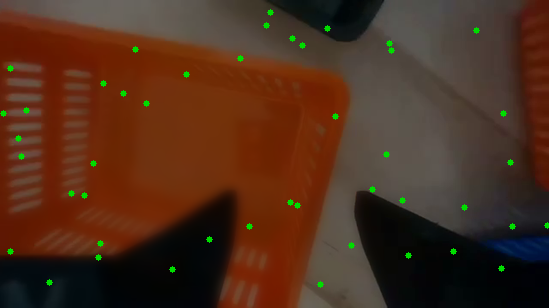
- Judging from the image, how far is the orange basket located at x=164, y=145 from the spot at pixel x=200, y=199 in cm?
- 3.9 cm
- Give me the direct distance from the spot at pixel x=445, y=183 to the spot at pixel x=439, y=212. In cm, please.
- 1.7 cm
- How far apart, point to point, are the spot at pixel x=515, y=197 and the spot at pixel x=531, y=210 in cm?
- 1.1 cm
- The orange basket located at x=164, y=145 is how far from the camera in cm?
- 16.5 cm
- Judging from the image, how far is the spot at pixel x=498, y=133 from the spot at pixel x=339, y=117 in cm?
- 10.5 cm
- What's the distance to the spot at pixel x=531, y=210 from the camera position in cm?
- 14.8 cm
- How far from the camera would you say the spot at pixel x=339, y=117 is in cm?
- 9.4 cm
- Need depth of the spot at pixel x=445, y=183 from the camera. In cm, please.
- 15.1 cm
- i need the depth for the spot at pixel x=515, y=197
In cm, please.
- 14.7 cm
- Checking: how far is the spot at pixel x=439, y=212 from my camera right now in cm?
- 15.5 cm
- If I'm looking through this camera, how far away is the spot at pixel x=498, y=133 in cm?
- 14.2 cm
